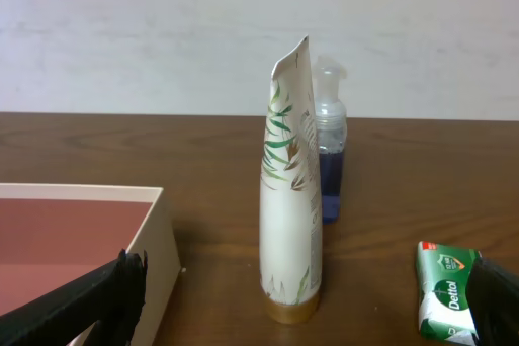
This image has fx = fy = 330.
[request] Distance and direction, both horizontal and vertical, from the gripper's aim to the green soap pack at (448, 306)?
[reply] 11 cm to the right and 13 cm down.
[request] how far r the fingers from the pump bottle at (328, 134)
[reply] About 23 cm.
[request] Left/right offset of the white tube at (290, 184) with respect to the end effector?
[reply] 1 cm to the left.
